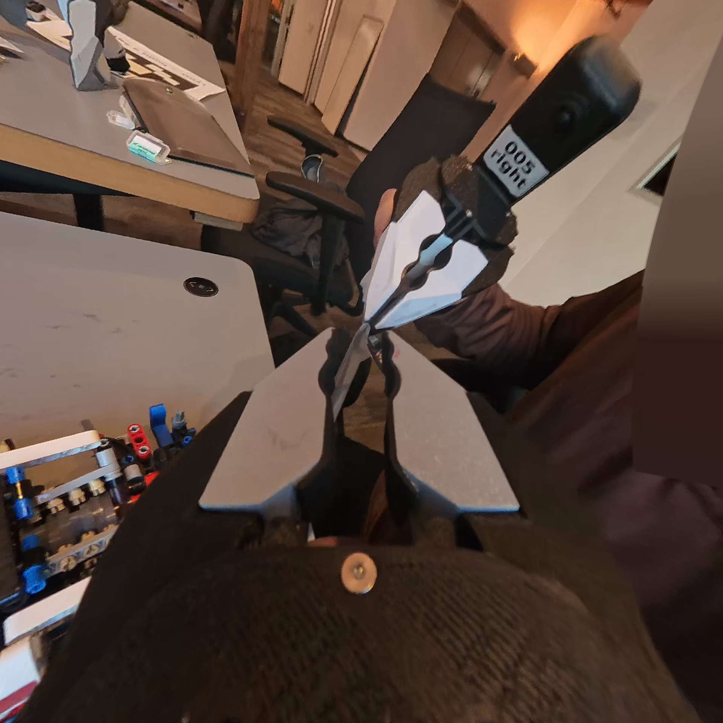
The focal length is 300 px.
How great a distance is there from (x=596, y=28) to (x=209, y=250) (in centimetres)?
566.9

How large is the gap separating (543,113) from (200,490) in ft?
0.79

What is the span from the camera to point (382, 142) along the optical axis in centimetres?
101.3

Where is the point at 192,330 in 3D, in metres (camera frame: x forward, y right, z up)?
(0.299, -0.166, 0.031)

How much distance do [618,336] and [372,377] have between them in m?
1.19

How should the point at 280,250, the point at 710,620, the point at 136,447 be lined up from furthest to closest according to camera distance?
the point at 280,250
the point at 136,447
the point at 710,620

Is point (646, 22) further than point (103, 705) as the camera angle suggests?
Yes

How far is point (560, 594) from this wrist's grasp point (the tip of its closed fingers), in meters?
0.12

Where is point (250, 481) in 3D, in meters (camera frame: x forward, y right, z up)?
(0.068, -0.025, -0.027)

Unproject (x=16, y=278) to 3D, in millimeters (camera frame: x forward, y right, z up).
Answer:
(255, -290, 70)

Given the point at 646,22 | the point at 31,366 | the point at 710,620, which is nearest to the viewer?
the point at 710,620

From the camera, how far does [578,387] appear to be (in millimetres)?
235

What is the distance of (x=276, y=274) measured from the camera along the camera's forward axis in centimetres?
86.8

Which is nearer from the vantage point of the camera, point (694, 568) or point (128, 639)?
point (128, 639)

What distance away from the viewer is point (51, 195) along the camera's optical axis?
1.30 m

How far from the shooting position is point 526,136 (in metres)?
0.19

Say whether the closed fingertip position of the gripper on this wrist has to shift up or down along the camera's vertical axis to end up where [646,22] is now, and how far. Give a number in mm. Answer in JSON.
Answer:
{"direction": "up", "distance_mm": 2101}

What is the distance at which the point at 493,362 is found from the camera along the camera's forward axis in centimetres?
40.2

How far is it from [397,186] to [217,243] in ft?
1.74

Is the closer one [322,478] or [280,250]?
[322,478]

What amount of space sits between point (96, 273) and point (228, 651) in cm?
36.9

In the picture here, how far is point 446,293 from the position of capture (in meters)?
0.18

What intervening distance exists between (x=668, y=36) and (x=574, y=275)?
54.70 inches

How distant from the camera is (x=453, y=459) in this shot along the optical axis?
73 millimetres

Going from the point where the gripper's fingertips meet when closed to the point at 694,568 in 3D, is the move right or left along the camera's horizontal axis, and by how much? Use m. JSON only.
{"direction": "right", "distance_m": 0.157}

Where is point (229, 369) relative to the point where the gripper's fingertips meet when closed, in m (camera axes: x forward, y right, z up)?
(0.134, -0.125, -0.022)

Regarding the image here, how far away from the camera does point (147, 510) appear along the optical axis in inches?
2.46
